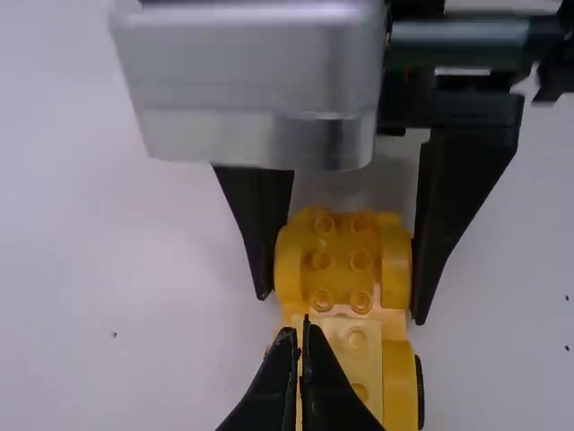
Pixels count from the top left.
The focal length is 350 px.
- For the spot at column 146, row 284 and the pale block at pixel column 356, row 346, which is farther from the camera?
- That's the spot at column 146, row 284.
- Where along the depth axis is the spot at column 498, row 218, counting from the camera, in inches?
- Depth: 6.6 in.
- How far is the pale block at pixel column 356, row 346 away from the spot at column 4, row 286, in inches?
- Somewhere around 8.2 in.
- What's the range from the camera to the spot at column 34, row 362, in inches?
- The depth is 7.2 in.
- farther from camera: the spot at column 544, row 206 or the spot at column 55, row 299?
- That would be the spot at column 55, row 299.
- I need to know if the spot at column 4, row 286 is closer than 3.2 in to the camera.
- nope
